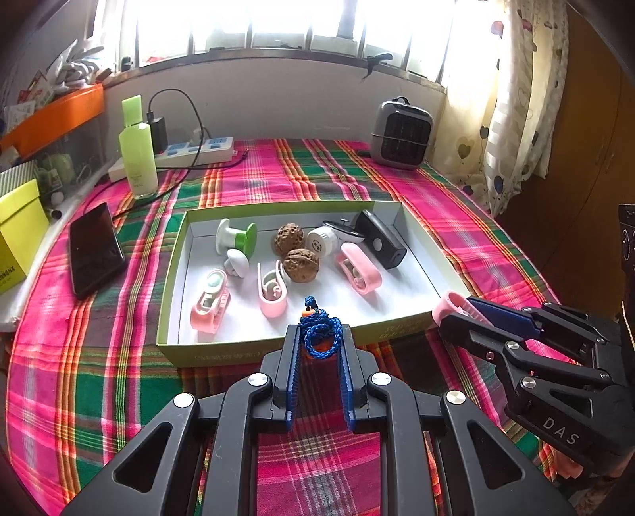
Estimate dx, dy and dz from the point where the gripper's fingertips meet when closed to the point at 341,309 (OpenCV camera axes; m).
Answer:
(0.020, -0.002, 0.070)

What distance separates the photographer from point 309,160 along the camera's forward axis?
41.0 centimetres

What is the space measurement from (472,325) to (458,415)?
0.072m

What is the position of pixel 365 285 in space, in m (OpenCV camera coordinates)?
(0.042, 0.014, 0.211)

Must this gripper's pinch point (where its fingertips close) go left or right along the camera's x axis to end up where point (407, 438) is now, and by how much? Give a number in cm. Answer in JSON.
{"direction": "right", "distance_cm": 2.4}

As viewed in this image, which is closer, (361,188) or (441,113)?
(361,188)

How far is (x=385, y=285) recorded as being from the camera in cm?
22.3

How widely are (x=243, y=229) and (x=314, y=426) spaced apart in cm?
19.5

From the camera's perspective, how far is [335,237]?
0.739ft

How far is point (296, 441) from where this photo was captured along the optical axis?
127mm

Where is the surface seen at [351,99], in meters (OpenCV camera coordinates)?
(0.086, -0.438, 0.515)

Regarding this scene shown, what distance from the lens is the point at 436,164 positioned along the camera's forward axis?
26.39 inches

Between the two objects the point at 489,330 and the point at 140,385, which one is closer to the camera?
the point at 489,330

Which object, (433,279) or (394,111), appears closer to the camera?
(433,279)

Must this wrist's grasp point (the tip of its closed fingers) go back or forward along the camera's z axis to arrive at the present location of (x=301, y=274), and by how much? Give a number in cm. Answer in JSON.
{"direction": "forward", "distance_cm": 7.0}

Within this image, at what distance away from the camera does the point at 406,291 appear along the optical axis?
221 mm

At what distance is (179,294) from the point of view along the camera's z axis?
7.01 inches

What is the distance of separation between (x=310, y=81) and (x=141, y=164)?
0.436 metres

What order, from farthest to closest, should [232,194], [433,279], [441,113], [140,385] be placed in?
[441,113], [232,194], [433,279], [140,385]

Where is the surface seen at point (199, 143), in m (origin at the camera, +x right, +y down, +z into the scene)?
(-0.219, -0.234, 0.373)

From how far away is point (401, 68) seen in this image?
1.573ft

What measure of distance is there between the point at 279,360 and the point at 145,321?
14.8 centimetres

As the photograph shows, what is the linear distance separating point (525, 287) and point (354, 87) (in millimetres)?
580

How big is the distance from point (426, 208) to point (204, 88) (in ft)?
1.767

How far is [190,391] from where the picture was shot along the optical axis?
137mm

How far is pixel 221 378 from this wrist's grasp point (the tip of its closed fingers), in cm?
8.0

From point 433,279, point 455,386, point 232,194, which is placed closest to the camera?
point 455,386
